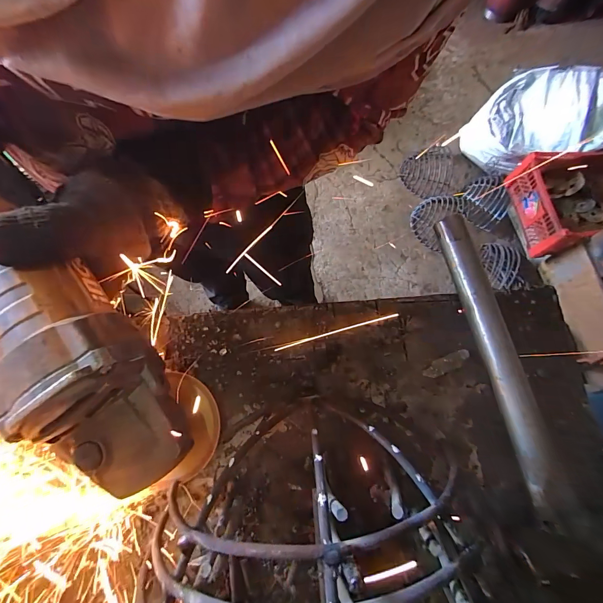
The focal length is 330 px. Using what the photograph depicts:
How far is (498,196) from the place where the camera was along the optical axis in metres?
1.208

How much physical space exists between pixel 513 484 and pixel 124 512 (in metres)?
0.259

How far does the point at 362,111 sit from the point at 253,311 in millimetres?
178

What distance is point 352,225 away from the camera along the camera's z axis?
4.284ft

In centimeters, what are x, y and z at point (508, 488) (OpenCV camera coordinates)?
(13.6, 12.3, 21.5)

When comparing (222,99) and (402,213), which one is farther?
(402,213)

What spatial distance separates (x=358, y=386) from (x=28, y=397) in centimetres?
19.6

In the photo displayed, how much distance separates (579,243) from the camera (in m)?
0.979

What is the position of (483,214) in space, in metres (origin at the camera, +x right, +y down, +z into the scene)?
(0.696, -0.332, 1.248)

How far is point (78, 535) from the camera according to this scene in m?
0.218

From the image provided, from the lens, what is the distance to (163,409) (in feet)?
0.612

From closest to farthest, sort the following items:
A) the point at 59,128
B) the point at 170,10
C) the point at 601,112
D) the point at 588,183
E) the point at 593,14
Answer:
the point at 170,10, the point at 59,128, the point at 601,112, the point at 588,183, the point at 593,14

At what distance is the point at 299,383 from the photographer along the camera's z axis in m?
0.249

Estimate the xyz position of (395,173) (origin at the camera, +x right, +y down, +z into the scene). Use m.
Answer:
(0.391, -0.536, 1.368)

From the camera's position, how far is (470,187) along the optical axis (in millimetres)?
1314

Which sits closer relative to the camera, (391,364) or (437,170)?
(391,364)

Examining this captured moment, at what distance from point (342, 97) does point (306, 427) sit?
24.9 centimetres

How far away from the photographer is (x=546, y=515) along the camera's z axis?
0.202 m

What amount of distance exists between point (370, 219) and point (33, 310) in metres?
1.263

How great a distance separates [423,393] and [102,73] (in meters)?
0.268

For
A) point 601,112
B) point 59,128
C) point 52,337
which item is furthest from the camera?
point 601,112

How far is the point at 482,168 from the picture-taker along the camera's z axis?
129.9cm

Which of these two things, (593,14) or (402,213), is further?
(593,14)
